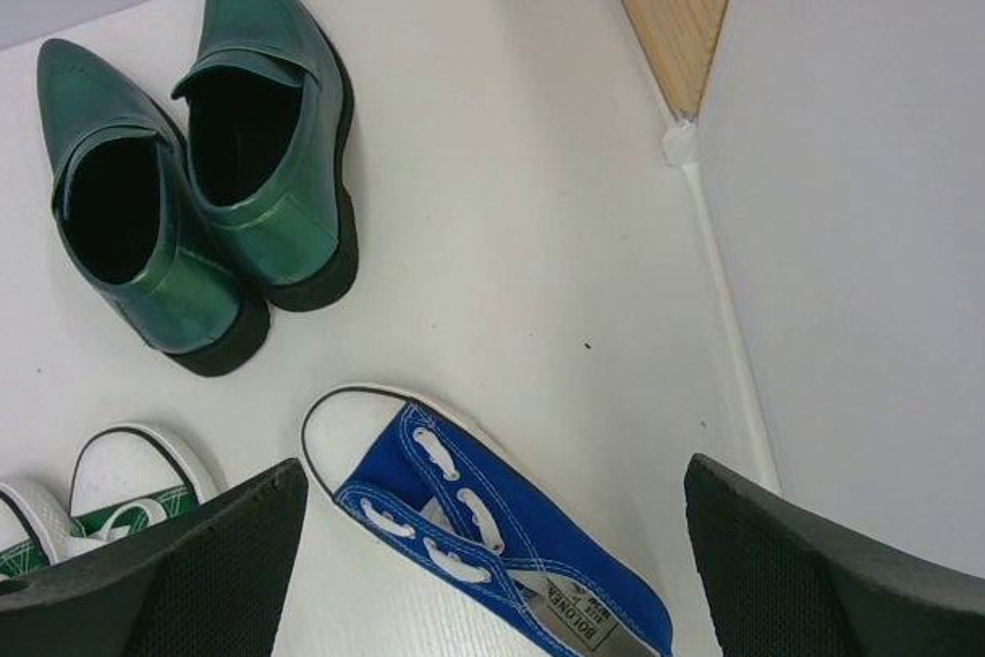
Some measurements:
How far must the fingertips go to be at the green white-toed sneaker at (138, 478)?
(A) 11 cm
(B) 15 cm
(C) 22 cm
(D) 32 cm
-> (D)
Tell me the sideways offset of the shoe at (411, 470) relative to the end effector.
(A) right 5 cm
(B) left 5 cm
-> (B)
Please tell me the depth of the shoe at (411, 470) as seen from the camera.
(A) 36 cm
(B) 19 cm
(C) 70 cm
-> (A)
